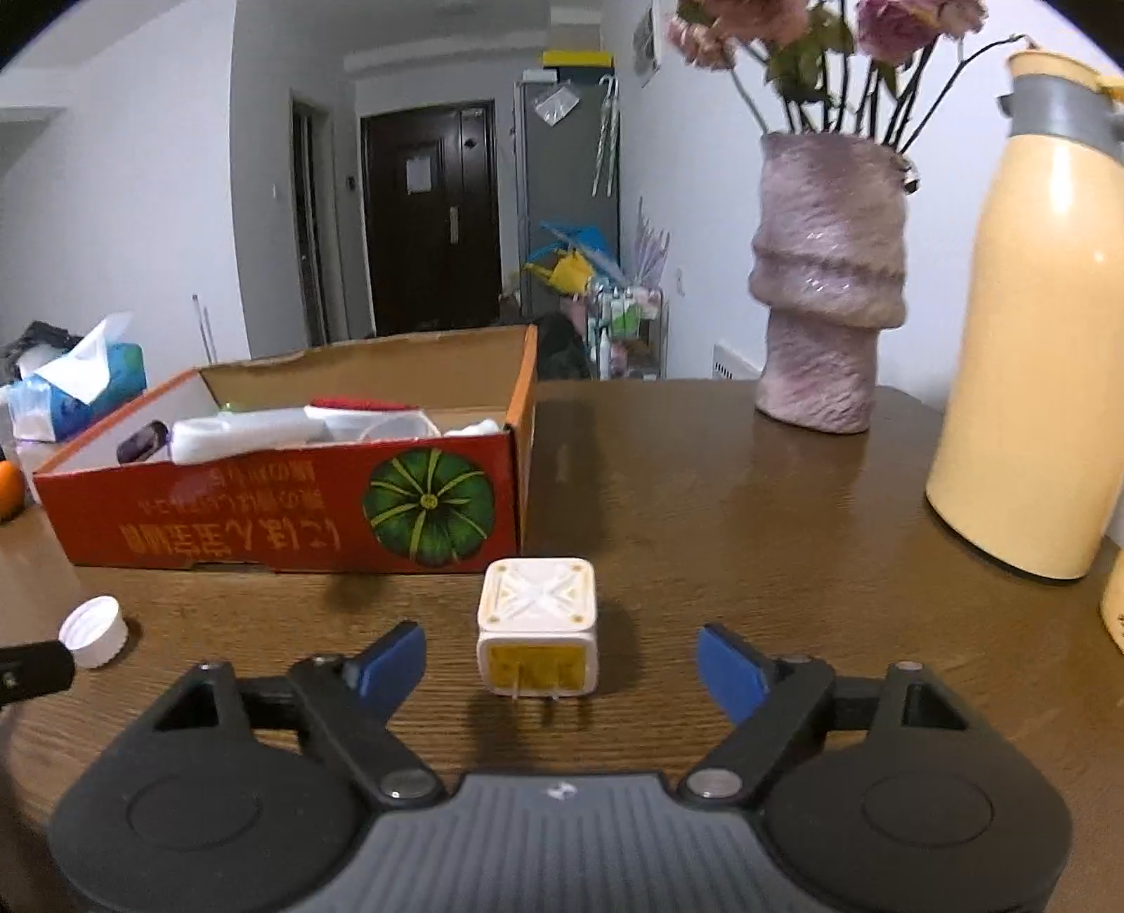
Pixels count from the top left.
1. If a radar at the camera scanned the scene, which of the pink vase or the white cube-shaped plug adapter would give the longer echo delay?
the pink vase
2. Which of the white cube-shaped plug adapter or the pink vase could the wrist camera touch with a longer straight move?
the pink vase
3. Leave the rightmost of the two items and take the other. Which one gets taken, the white cube-shaped plug adapter or the pink vase?
the white cube-shaped plug adapter
4. Scanning the image column by column from left to right, which do you reach first, the pink vase or the white cube-shaped plug adapter?
the white cube-shaped plug adapter
5. In standard image coordinates, where y grows downward, which of the white cube-shaped plug adapter or the pink vase has the smaller y value?
the pink vase
